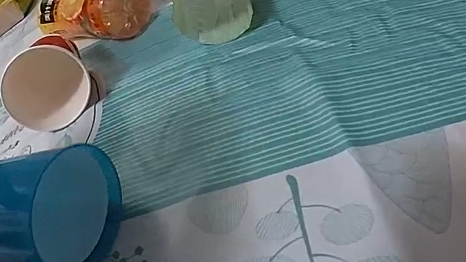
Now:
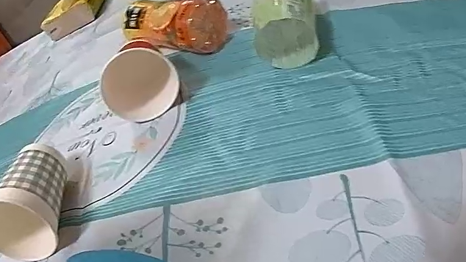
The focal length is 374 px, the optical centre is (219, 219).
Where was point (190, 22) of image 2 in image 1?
[102, 4]
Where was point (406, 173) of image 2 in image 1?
[373, 166]
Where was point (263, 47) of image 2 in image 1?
[186, 22]
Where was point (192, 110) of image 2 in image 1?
[109, 109]
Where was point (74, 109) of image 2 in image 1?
out of view
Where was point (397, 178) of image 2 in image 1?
[361, 173]
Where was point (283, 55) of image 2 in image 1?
[213, 28]
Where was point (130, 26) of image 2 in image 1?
[45, 20]
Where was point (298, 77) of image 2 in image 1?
[231, 52]
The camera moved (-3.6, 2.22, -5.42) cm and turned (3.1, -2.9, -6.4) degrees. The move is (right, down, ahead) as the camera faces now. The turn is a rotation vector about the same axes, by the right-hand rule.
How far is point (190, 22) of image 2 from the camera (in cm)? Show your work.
Same point in image 1: (102, 4)
Lens distortion: too large to triangulate
Estimated depth ≈ 33.6 cm
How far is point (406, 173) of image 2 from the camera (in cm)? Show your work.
Same point in image 1: (373, 166)
Lens distortion: too large to triangulate
Estimated depth ≈ 22.1 cm
